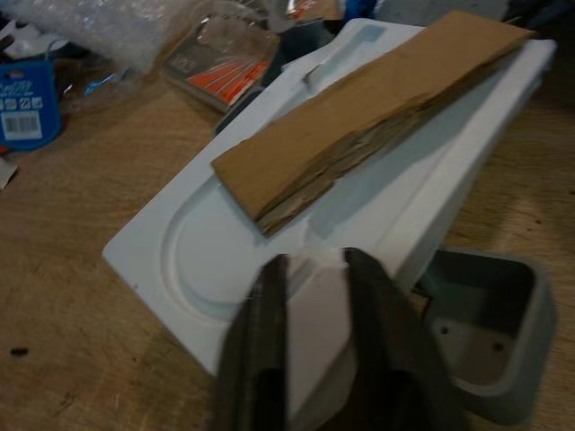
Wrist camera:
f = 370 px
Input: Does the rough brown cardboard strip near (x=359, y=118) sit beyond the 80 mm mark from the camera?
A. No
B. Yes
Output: B. Yes
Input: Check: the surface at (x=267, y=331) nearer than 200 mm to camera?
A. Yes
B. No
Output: A. Yes
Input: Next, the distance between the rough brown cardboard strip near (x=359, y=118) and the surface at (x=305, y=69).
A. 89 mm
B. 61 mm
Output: B. 61 mm
